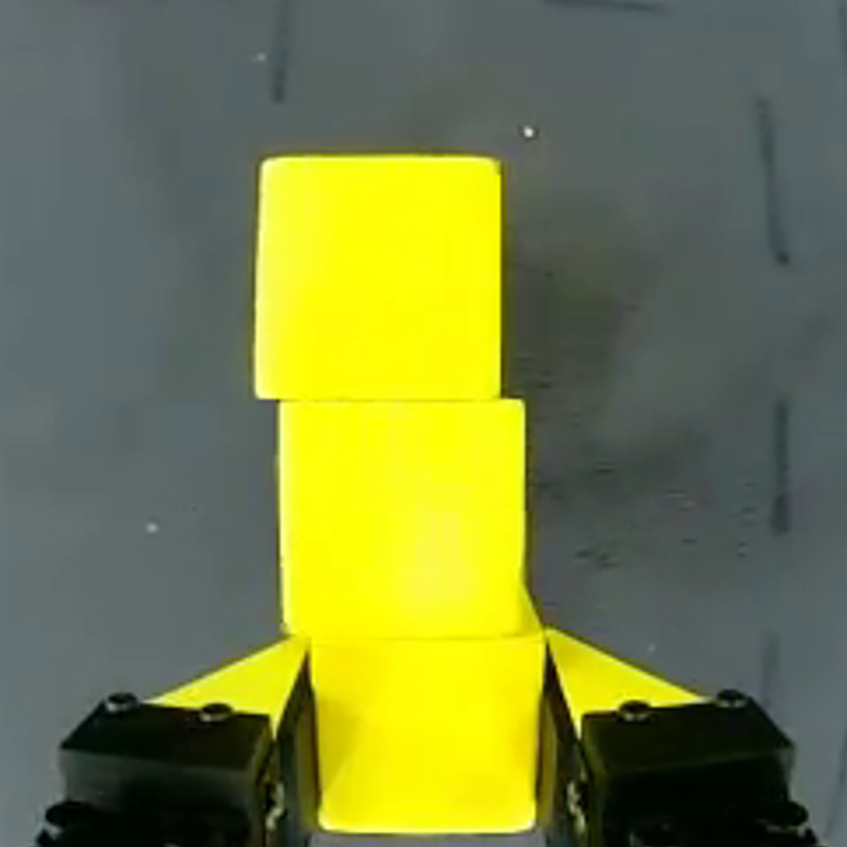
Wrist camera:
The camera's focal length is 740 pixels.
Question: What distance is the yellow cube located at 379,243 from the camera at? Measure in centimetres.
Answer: 8.9 cm

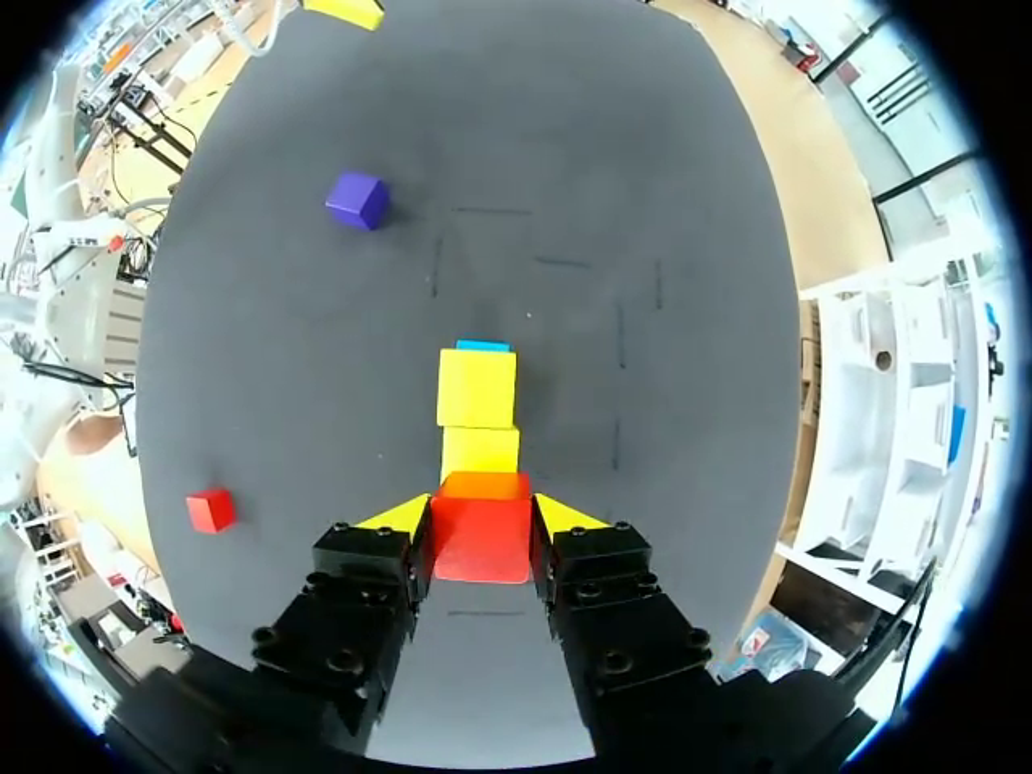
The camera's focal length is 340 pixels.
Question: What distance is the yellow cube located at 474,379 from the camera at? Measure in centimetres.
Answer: 13.4 cm

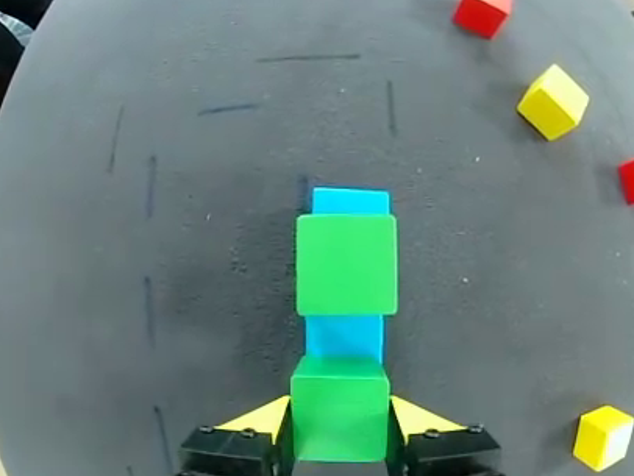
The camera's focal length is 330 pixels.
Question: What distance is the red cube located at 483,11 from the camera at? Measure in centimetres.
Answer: 14.0 cm

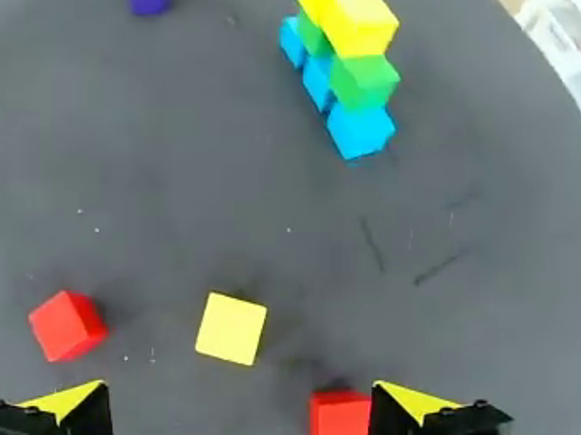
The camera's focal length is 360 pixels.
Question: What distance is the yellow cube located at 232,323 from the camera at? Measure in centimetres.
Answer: 17.8 cm

